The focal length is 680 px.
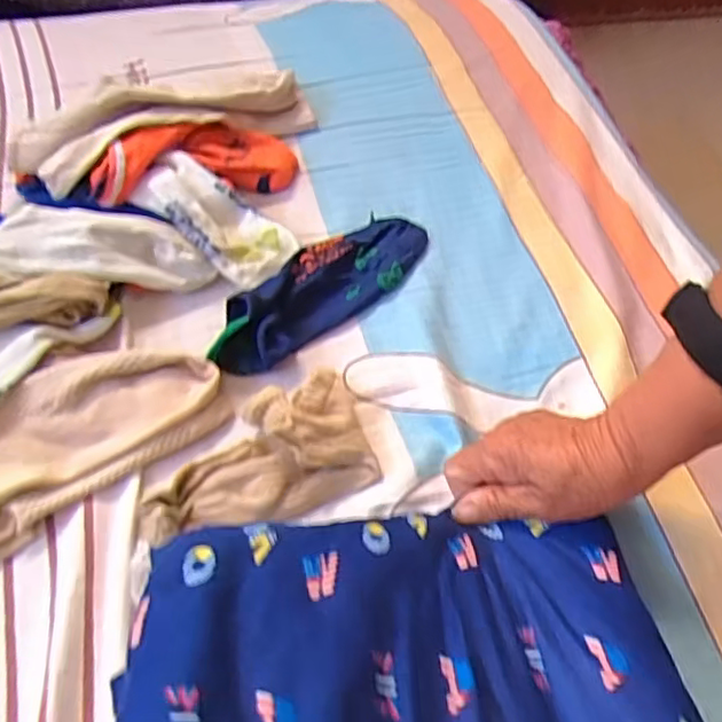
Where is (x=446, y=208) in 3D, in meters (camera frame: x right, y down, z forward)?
(0.068, -0.123, 0.548)

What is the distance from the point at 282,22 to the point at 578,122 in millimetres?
312

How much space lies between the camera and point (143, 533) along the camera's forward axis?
36.9 centimetres

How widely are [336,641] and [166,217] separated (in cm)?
32.9

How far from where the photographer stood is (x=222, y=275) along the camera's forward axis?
0.48 m

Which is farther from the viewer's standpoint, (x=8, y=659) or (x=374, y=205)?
(x=374, y=205)

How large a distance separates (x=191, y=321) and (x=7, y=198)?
0.22 metres

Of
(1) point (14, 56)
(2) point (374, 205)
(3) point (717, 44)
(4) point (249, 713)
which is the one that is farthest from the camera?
(3) point (717, 44)

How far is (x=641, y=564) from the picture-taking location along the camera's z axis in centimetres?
37.3

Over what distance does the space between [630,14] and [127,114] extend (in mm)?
1270

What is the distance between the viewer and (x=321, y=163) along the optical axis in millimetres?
570

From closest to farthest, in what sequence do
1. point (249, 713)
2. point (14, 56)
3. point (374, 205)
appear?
point (249, 713)
point (374, 205)
point (14, 56)

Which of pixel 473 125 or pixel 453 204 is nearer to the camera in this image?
pixel 453 204

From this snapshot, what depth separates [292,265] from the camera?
1.568ft

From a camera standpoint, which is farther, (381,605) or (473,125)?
(473,125)

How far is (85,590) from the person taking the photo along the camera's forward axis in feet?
1.20

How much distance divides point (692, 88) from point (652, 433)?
62.15 inches

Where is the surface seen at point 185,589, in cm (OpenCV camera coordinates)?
(-7.4, 9.6, 28.6)

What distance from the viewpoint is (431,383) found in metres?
0.44

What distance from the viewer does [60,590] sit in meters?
0.36

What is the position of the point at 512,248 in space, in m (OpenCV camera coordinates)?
(0.117, -0.087, 0.526)

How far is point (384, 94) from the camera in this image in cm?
62.7

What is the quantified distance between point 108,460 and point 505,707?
25.3cm
